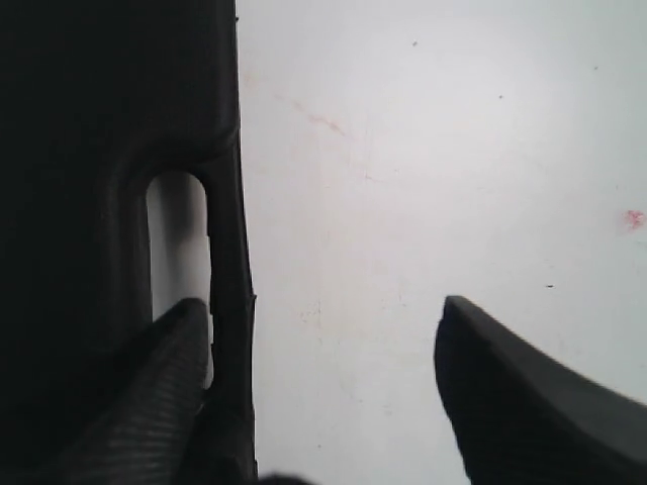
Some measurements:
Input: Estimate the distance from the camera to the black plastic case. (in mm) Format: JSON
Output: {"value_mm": 172}
